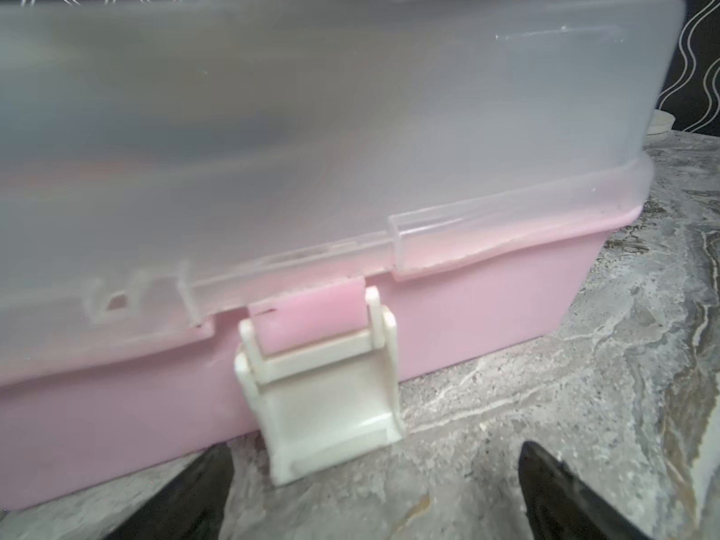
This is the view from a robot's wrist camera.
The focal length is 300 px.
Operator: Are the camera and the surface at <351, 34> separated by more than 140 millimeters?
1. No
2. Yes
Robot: 1
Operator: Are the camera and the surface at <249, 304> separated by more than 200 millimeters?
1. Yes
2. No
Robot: 2
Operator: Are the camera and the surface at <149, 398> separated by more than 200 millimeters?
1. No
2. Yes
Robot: 1
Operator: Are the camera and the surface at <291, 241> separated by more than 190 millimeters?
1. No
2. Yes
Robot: 1
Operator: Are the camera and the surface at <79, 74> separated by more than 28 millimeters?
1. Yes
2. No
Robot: 1
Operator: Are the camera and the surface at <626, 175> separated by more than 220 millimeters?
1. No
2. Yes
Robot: 1
